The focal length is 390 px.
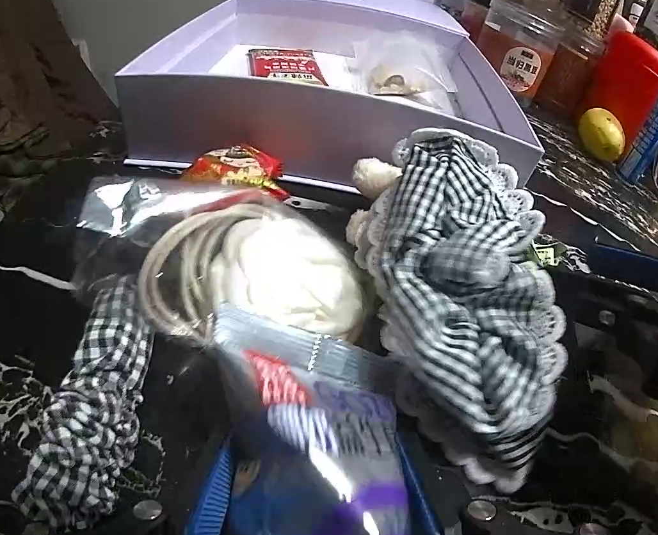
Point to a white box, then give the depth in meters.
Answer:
[312, 111], 0.179 meters

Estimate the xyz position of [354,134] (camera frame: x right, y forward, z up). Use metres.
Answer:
(0.013, 0.186, 0.066)

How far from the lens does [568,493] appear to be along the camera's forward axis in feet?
0.399

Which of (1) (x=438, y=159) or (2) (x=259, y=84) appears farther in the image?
(2) (x=259, y=84)

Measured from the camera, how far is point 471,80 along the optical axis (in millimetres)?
290

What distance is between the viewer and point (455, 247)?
0.119 m

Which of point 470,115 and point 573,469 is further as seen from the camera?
point 470,115

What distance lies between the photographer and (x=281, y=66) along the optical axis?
0.948ft

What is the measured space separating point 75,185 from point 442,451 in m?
0.226

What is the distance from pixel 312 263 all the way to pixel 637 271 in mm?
173

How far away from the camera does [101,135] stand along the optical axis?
0.225m

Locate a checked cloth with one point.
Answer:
[471, 309]

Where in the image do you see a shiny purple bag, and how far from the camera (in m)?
(344, 514), 0.068 m

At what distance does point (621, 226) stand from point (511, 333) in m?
0.259

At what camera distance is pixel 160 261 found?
0.383ft

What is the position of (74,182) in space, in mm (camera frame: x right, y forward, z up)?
(-146, 192, 56)

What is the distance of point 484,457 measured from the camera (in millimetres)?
106

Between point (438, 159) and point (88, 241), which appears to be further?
point (438, 159)

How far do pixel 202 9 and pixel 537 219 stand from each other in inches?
27.22

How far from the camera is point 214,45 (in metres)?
0.287
